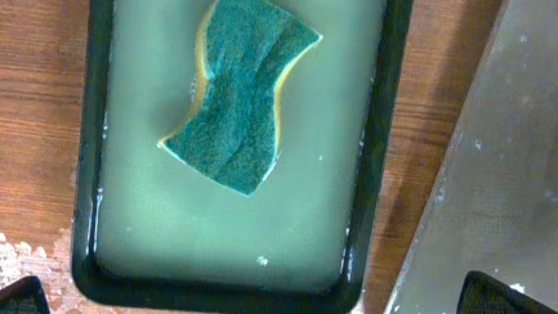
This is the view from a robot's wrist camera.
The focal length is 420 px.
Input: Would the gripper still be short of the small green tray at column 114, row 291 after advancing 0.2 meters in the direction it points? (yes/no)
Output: no
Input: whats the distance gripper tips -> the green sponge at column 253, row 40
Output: 0.190 meters
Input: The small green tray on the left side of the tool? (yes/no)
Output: yes
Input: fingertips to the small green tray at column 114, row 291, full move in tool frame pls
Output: left: 0.099 meters, down: 0.143 meters, forward: 0.146 meters
